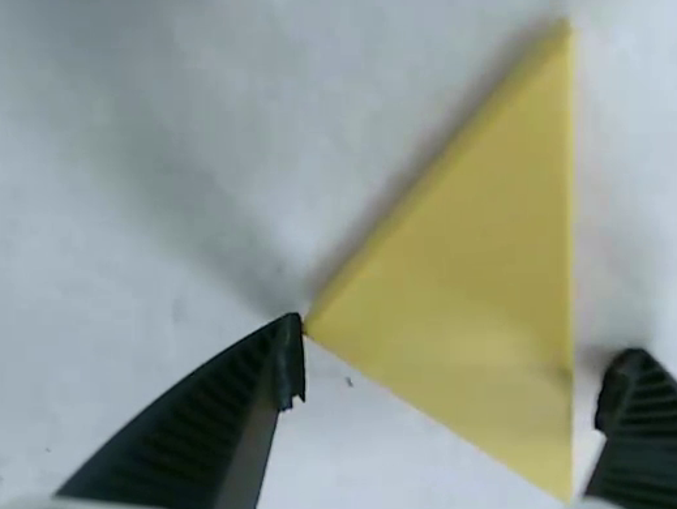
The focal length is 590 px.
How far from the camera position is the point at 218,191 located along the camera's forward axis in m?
0.118

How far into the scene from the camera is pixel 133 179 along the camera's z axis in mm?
121

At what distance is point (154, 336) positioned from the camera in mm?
143

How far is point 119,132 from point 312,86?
4.1 cm

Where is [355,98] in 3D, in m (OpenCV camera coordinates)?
(0.003, -0.027, 0.104)

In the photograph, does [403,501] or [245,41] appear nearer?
[245,41]

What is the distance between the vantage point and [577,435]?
138 millimetres

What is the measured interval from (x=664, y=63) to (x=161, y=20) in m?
0.084

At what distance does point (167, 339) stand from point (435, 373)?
6.4 cm

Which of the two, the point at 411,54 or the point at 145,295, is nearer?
the point at 411,54

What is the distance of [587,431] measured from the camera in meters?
0.136

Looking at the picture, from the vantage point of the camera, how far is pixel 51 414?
167mm

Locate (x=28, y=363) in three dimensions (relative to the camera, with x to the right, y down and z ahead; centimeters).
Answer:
(-8.3, 2.9, 15.8)

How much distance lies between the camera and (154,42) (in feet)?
0.345

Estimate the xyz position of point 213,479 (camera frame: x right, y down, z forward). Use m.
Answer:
(-0.018, 0.033, 0.086)

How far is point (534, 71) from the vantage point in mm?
98

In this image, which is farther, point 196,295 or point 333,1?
point 196,295

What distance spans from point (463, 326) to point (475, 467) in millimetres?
43

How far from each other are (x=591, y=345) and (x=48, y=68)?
0.122 metres

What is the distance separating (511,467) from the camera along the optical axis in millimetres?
148

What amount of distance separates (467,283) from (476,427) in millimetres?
42
